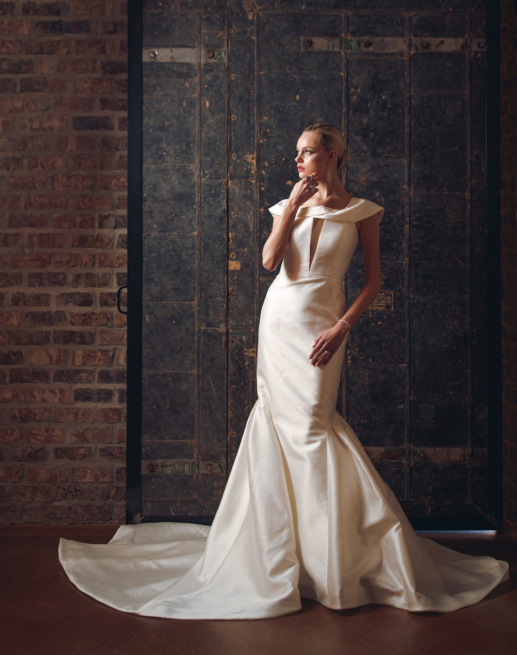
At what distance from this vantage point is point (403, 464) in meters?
4.03

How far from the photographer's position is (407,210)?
13.0 ft

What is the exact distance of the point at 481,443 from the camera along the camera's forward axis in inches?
158

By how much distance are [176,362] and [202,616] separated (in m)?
1.60

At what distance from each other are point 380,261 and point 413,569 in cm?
163

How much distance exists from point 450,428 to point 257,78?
2.36 m

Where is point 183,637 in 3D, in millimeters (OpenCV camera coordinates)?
(-299, 1236, 2686)

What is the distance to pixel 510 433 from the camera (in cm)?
401

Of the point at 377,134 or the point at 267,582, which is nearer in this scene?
the point at 267,582

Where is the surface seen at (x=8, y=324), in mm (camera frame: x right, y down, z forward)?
(-1527, -17, 4098)

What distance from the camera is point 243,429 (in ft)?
13.3

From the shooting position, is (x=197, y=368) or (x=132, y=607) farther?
(x=197, y=368)

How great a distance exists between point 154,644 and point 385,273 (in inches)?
93.1

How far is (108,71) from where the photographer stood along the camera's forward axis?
4.02m

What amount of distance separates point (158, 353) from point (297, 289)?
123 centimetres

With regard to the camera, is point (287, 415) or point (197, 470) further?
point (197, 470)

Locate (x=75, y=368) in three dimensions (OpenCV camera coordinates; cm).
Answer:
(-112, 25, 411)

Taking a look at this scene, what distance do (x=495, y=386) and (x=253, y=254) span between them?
164cm

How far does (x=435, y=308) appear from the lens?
3986mm

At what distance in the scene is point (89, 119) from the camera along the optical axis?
13.2 feet

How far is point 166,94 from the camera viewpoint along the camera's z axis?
395 centimetres
